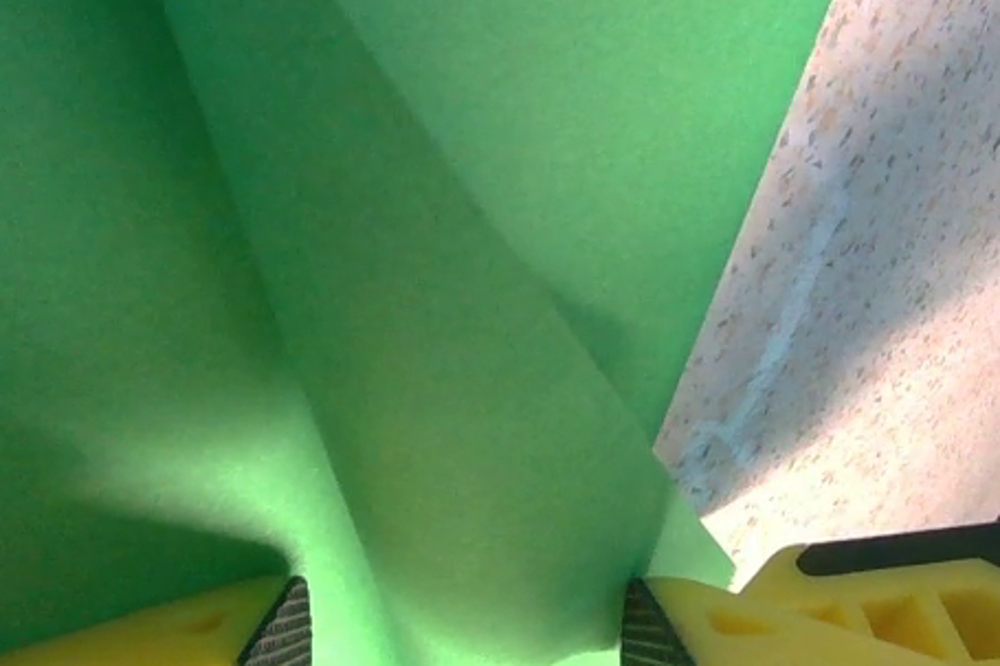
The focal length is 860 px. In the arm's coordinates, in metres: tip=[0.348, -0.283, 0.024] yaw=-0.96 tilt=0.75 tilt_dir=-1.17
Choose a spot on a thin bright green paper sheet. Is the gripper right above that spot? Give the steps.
Thin bright green paper sheet: at (315, 126)
Spot straight below the gripper: (436, 591)
Gap right in the image ≈ -0.005 m
Gap up in the image ≈ 0.055 m
Image right, in the arm's axes = (cos(yaw), sin(yaw)) = (cos(-0.96), sin(-0.96)) = (0.574, -0.819)
Image up, in the arm's axes = (-sin(yaw), cos(yaw)) = (0.819, 0.574)
Move = gap right * image right + gap up * image up = -0.005 * (0.574, -0.819) + 0.055 * (0.819, 0.574) = (0.042, 0.036) m
New position = tip + move = (0.348, -0.283) + (0.042, 0.036) = (0.390, -0.247) m
Length of the move = sqrt(0.042^2 + 0.036^2) = 0.055 m
Lined up (within 0.02 m)? 0.055 >= 0.02, so no
